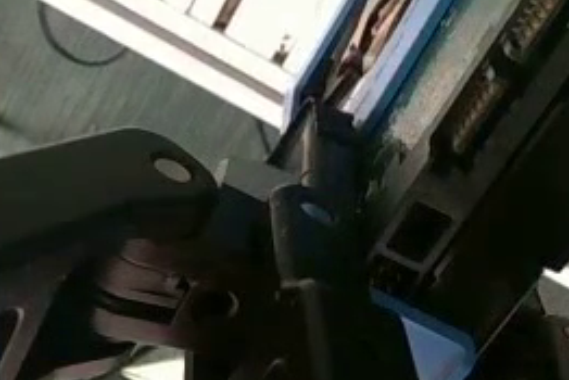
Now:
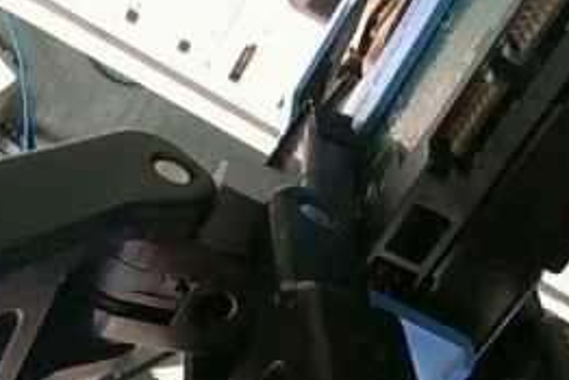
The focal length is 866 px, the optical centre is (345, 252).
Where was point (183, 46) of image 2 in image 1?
out of view
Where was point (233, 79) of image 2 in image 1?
[218, 28]
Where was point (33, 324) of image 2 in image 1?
on the gripper
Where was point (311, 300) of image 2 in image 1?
on the gripper
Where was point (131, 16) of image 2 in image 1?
out of view
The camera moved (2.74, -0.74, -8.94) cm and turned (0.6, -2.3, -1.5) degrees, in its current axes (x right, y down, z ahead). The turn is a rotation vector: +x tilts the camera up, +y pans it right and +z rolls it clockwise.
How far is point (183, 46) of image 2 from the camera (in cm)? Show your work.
Match in image 1: out of view, so can't triangulate
Estimated depth ≈ 60.0 cm
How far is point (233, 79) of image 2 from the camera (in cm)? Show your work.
Match in image 1: (218, 28)
Lens distortion: small
Corrected for the turn = (218, 28) rotated by (-0.6, 2.3, 1.5) degrees = (259, 36)
Parallax in y = 36 - 79 = -43 px
Pixels from centre = 36 - 252 = -216 px
Depth = (focal length · move down - pixels from centre · move ahead) / parallax = (866 · (-0.74) - (-216) · (-8.94)) / (-43) = (-640.84 - 1931.04) / (-43) = -2571.88 / (-43) = 59.8 cm
